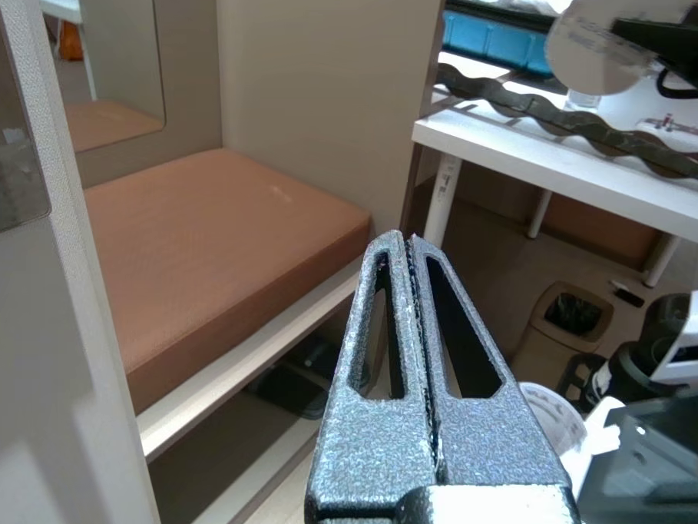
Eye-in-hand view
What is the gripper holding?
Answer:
Nothing
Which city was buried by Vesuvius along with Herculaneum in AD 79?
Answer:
Pompeii
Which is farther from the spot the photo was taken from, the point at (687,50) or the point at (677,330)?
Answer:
the point at (677,330)
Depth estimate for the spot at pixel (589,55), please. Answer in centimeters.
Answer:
41.1 centimeters
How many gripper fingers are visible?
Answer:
Two
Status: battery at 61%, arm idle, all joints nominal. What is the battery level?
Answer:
The battery is at 61%.
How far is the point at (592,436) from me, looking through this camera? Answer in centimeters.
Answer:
31.6 centimeters
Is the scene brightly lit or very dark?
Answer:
Brightly lit
